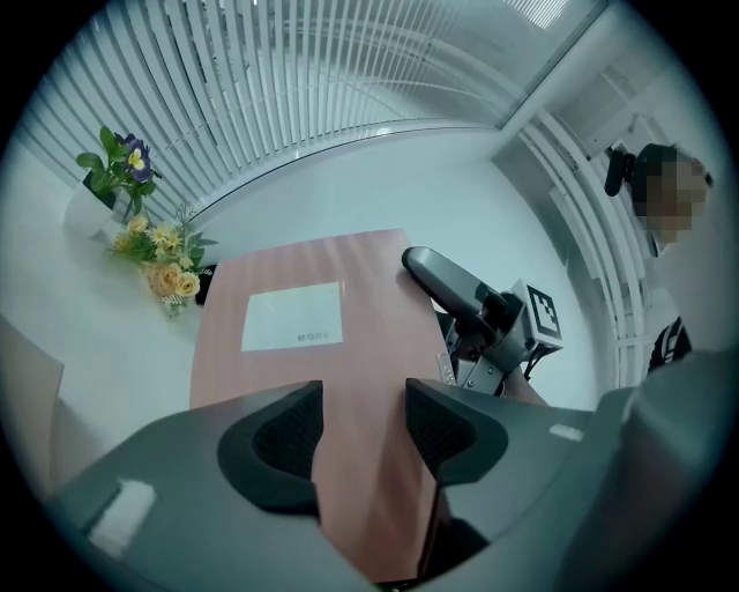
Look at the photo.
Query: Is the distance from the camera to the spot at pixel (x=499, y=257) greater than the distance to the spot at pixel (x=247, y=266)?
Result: Yes
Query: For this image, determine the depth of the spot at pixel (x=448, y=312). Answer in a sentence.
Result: The spot at pixel (x=448, y=312) sits about 0.144 m away.
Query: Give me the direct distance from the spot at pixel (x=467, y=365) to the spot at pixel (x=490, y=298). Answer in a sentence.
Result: My estimate is 0.062 m.
